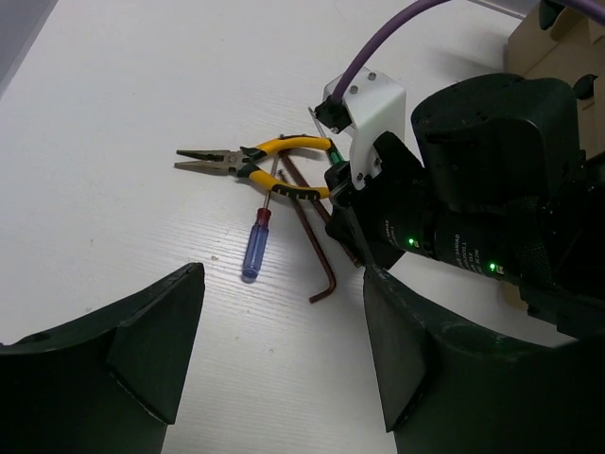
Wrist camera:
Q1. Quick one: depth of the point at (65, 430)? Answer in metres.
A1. approximately 0.066 m

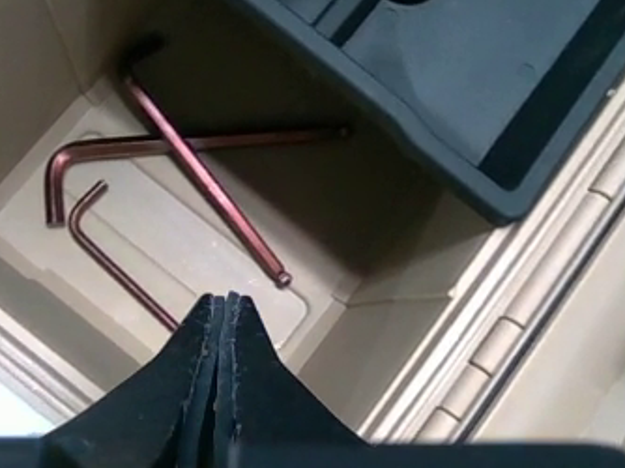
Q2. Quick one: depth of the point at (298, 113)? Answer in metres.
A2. approximately 0.435 m

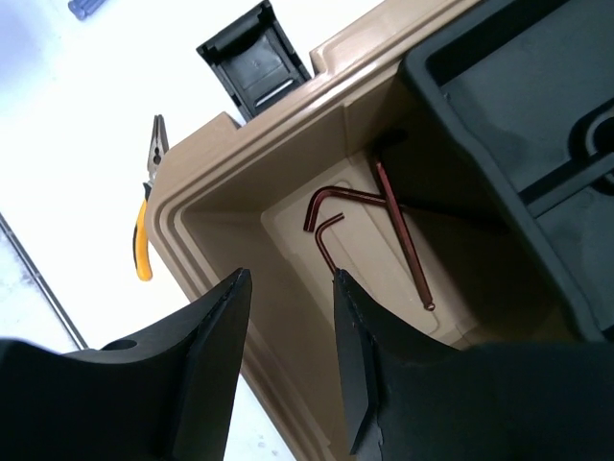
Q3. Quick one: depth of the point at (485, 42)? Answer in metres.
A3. approximately 0.197 m

